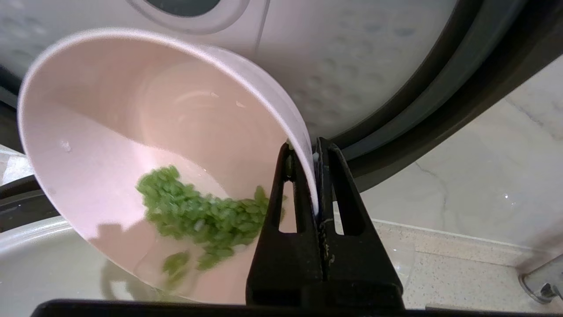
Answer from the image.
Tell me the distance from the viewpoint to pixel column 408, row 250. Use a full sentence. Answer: Pixel column 408, row 250 has a depth from the camera of 18.8 inches.
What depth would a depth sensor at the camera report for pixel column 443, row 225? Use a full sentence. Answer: From where the picture was taken, pixel column 443, row 225 is about 17.9 inches away.
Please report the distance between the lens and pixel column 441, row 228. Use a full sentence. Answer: In camera coordinates, pixel column 441, row 228 has a depth of 18.1 inches.
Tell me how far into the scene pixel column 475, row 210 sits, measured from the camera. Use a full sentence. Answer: Pixel column 475, row 210 appears at a camera distance of 17.2 inches.
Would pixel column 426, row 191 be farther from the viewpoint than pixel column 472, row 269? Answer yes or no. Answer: no
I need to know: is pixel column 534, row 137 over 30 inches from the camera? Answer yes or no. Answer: no
